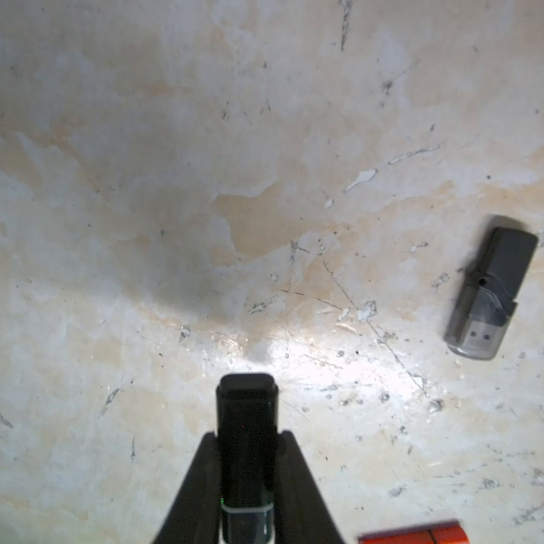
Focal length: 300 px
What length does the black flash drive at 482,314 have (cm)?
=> About 5.4 cm
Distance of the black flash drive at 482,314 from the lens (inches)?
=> About 5.1 in
